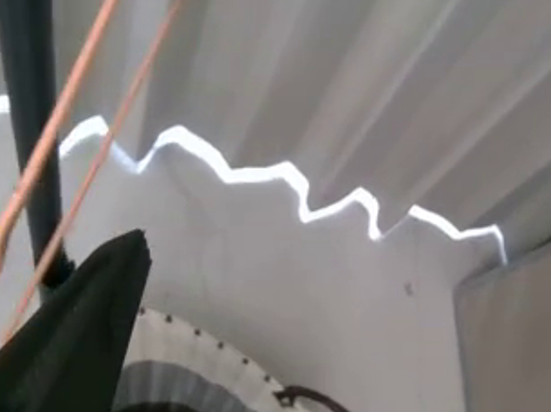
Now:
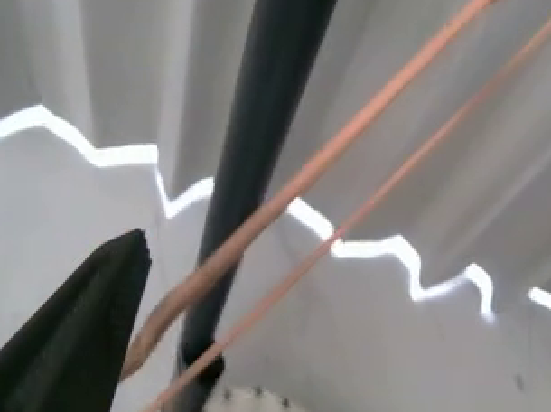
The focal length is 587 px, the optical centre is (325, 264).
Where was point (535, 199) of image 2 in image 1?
[403, 116]
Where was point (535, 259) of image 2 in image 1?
[412, 177]
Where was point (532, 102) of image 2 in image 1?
[386, 21]
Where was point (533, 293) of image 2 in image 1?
[414, 210]
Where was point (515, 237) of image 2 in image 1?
[391, 154]
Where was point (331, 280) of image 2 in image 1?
[223, 206]
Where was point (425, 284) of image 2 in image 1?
[313, 206]
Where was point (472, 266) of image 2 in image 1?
[359, 189]
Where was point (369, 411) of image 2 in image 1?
[268, 328]
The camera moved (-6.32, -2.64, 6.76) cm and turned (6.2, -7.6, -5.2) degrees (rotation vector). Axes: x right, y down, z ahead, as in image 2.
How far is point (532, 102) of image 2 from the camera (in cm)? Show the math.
Same point in image 1: (386, 21)
Lens distortion: small
Without the rotation = (386, 21) rotated by (-6.2, 7.6, 5.2) degrees = (481, 97)
Shift in x = 481 - 532 = -51 px
Pixels from centre = 481 - 325 = 156 px
Depth = (focal length × move right - pixels from centre × move ahead) / shift = (587 × (-6.32) - 156 × 6.76) / (-51) = (-3709.84 - 1054.56) / (-51) = -4764.4 / (-51) = 93.4 cm
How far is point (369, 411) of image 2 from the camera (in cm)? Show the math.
Same point in image 1: (268, 328)
Lens distortion: small
Without the rotation = (268, 328) rotated by (-6.2, 7.6, 5.2) degrees = (337, 391)
Shift in x = 337 - 369 = -32 px
Pixels from centre = 337 - 325 = 12 px
Depth = (focal length × move right - pixels from centre × move ahead) / shift = (587 × (-6.32) - 12 × 6.76) / (-32) = (-3709.84 - 81.12) / (-32) = -3790.96 / (-32) = 118.5 cm
